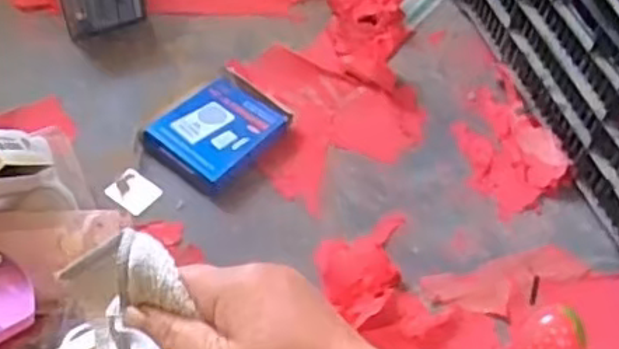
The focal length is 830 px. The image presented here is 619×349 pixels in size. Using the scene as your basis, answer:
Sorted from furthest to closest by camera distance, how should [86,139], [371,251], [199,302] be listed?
[86,139], [371,251], [199,302]

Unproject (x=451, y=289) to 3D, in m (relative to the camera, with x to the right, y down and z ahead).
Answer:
(0.157, 0.127, 0.923)

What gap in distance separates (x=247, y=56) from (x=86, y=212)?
33.3 centimetres

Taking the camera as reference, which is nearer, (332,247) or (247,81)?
(332,247)

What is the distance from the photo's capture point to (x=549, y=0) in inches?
38.53

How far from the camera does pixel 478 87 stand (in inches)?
43.66

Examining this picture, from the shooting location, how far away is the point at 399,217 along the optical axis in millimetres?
960

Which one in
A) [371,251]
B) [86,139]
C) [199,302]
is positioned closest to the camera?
[199,302]

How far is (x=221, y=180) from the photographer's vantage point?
0.974 metres

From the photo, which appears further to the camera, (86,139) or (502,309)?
(86,139)

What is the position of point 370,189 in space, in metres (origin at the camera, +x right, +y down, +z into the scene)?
(0.073, 0.019, 1.004)

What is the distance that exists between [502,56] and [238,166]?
1.309ft

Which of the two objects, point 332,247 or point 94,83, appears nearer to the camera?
point 332,247

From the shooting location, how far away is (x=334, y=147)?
3.355 ft

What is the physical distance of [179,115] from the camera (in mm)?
1015

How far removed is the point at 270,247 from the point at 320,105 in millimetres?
204

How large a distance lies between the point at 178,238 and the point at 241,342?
0.636 metres

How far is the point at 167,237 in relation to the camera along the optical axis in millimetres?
942

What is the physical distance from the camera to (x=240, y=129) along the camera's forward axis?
100.9 centimetres

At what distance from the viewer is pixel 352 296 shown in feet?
2.945

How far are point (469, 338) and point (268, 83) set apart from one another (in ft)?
1.353

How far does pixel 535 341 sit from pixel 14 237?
56.1 cm

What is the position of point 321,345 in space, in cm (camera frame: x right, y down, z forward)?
(0.4, 6.5, 31.5)
